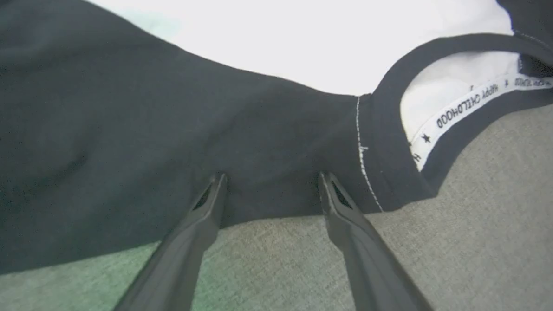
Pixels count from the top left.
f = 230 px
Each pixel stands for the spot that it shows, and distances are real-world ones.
Pixel 294,230 lies at a distance from pixel 447,222 of about 78 mm.
Pixel 447,222 lies at roughly 113 mm from the camera.
The distance from the camera to pixel 200,125 is 101 mm.
From the viewpoint of this photo, pixel 216,184 is 92 mm away.
Pixel 200,125 lies at a distance from pixel 324,69 of about 70 mm.
Going straight from pixel 216,184 to pixel 296,189 covers 35 mm.
